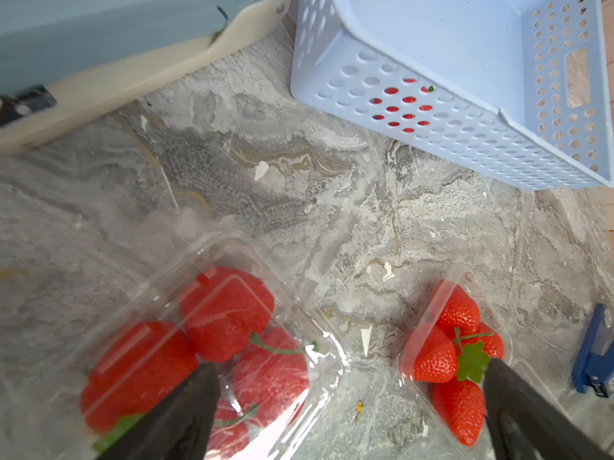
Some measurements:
Q: How much reach is still needed along the approach axis to get level with the light-blue basket at (480,24), in centimetres? Return JSON.
A: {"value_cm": 31.6}
Q: what is distance of the packed container at (216,306) to the camera
In centimetres, please. Return JSON.
A: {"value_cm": 12.3}
Q: The light-blue basket at (480,24), relative to the gripper: left side or right side? Return JSON.
A: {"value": "right"}
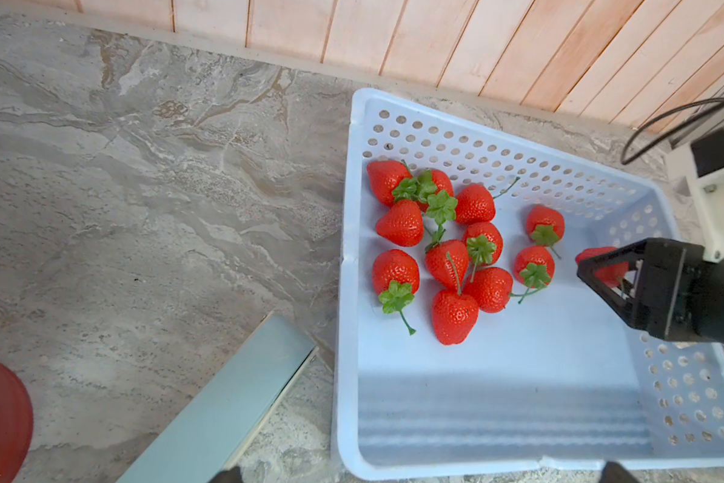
Q: How much reach is still needed along the approach axis to get level with the container at (561,390), in centimetres? Return JSON.
A: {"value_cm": 21.1}
Q: The container at (561,390), relative to the gripper: left side or right side? Return JSON.
A: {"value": "right"}
